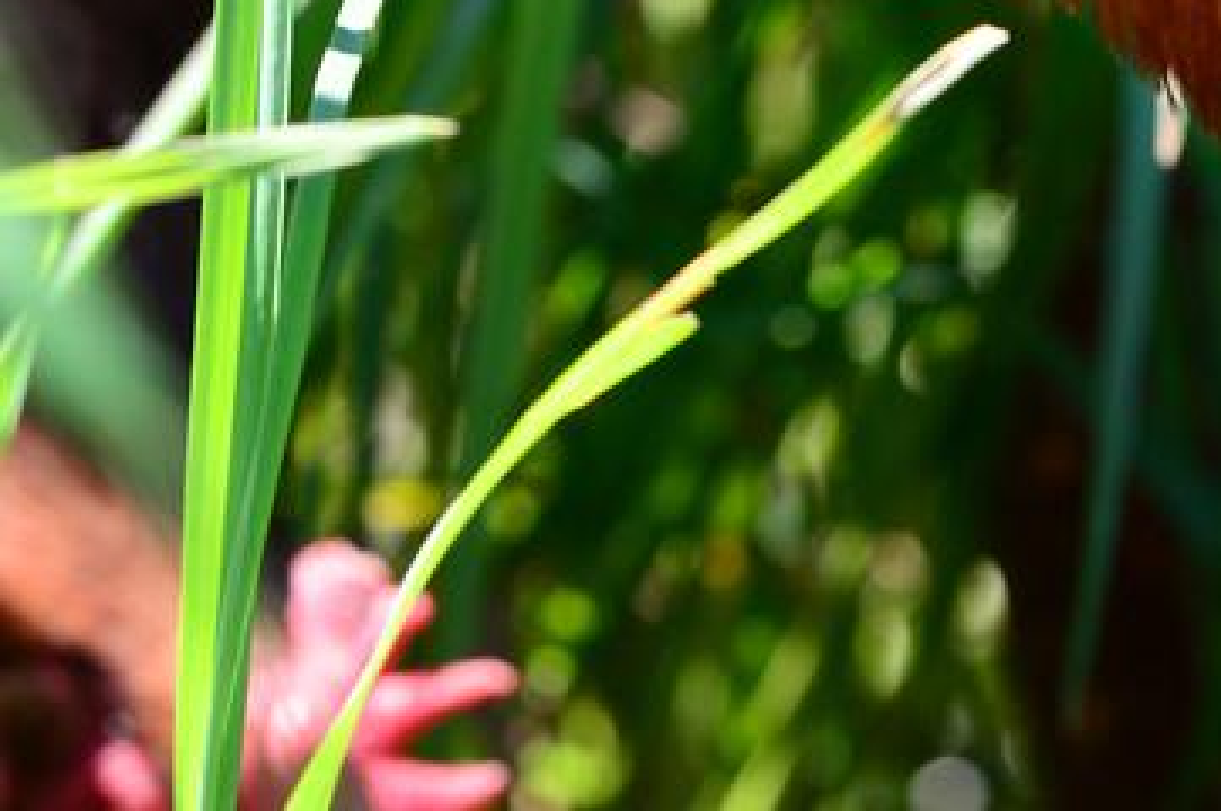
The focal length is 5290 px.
What's the camera depth reading for the grass blade seen at (1117,370) (centimetres)?
~78.4 centimeters

